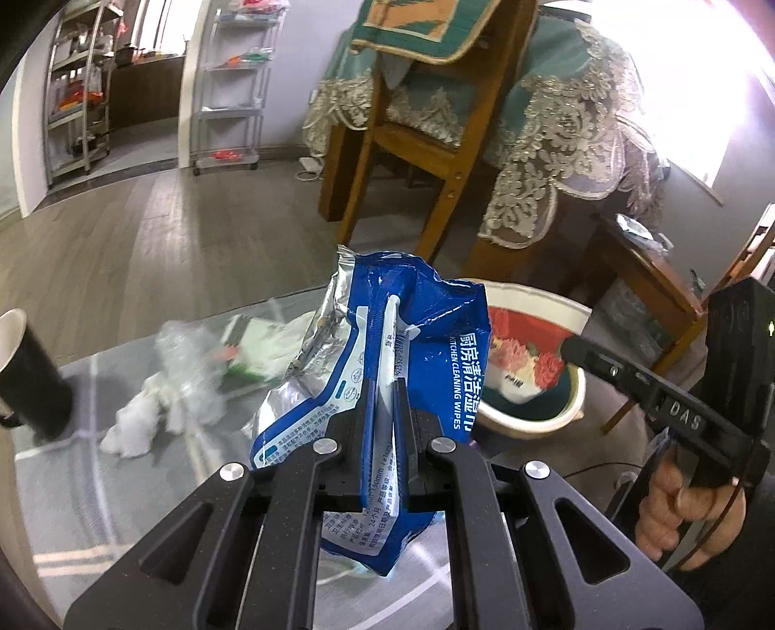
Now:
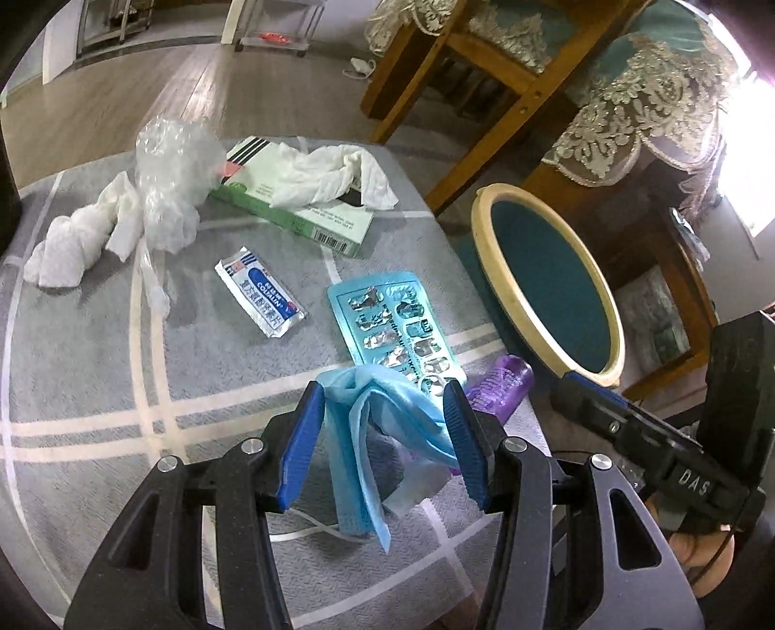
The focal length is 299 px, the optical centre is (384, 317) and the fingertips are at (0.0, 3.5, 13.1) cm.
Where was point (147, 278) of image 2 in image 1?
[203, 445]
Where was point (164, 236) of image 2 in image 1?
[204, 415]
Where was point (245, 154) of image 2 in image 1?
[237, 334]
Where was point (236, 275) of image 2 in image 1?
[258, 430]
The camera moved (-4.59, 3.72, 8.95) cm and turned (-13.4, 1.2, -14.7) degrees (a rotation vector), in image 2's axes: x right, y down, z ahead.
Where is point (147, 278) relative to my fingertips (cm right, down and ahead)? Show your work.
Same point in image 1: (203, 445)
Lens distortion: too large to triangulate
Depth: about 11.9 cm
Right of the camera: about -12.4 cm
Down from the camera: about -2.0 cm
From the fingertips = (right, down, depth) - fingertips = (-12.4, -2.0, 11.9) - (0.0, 3.5, 13.1) = (-12.4, -5.5, -1.2) cm
If I closed now, would that point be between the fingertips? no
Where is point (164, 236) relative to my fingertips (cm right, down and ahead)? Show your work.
Same point in image 1: (204, 415)
Lens distortion: too large to triangulate
Depth: about 13.0 cm
Right of the camera: about -12.3 cm
Down from the camera: about -4.6 cm
From the fingertips = (right, down, depth) - fingertips = (-12.3, -4.6, 13.0) - (0.0, 3.5, 13.1) = (-12.3, -8.1, -0.1) cm
If I closed now, would that point be between the fingertips? no
